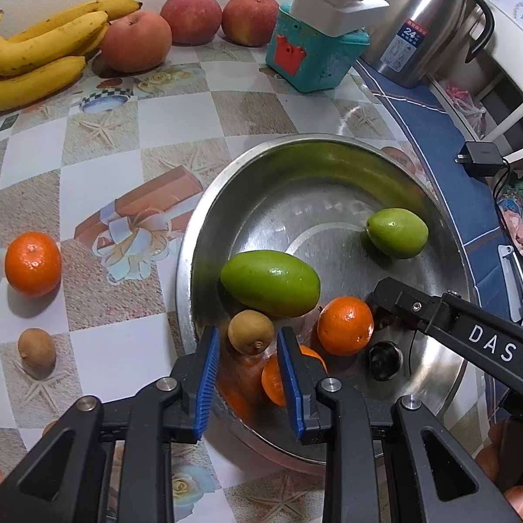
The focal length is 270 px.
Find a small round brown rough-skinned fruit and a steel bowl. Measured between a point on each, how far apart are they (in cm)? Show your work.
Small round brown rough-skinned fruit: at (251, 330), depth ≈ 13.7 cm
Steel bowl: at (302, 196), depth ≈ 19.5 cm
Difference in the image plane ≈ 9.4 cm
Depth difference = 19.5 - 13.7 = 5.8 cm
Straight-line distance = √(difference in the image plane² + depth difference²) = √(9.4² + 5.8²) = 11.0 cm
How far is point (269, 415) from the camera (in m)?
0.14
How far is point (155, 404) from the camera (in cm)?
6.7
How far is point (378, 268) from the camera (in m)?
0.20
